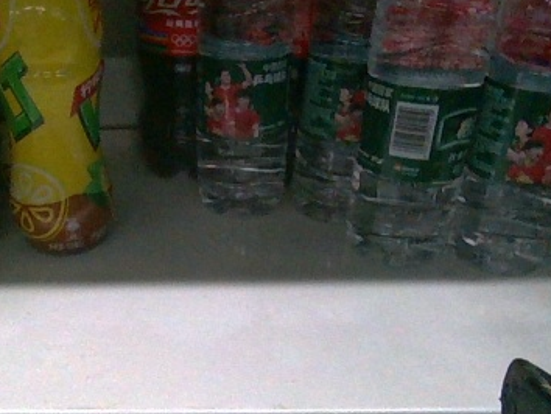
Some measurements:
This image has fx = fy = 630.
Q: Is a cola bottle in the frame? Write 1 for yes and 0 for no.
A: 1
